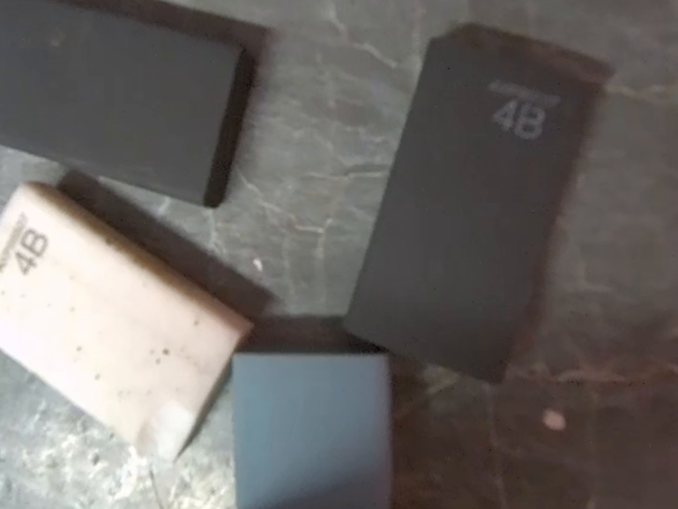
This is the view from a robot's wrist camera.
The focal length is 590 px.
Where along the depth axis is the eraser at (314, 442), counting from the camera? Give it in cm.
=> 9.3
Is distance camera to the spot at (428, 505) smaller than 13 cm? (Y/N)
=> Y
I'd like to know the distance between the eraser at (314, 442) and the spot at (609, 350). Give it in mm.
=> 49
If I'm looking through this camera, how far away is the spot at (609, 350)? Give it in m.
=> 0.096
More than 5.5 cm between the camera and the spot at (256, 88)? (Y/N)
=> Y
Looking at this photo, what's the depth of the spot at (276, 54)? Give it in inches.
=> 3.9
